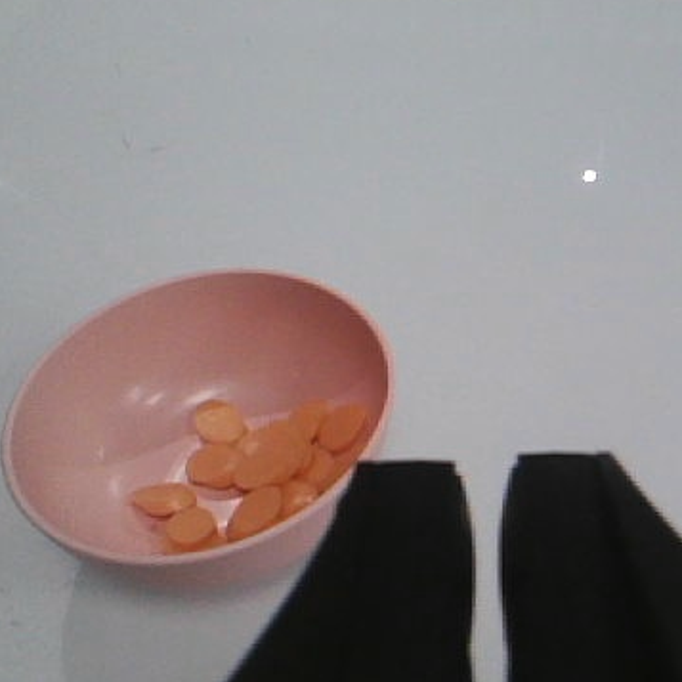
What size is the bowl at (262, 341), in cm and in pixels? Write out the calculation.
Actual size ≈ 12.8 cm
Opposite edges: (26, 381), (366, 456)
Size in the image = √((366 − 26)² + (456 − 381)²) = 348 px
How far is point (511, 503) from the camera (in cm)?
10.0
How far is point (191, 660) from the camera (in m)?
0.325
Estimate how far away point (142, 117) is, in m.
0.583
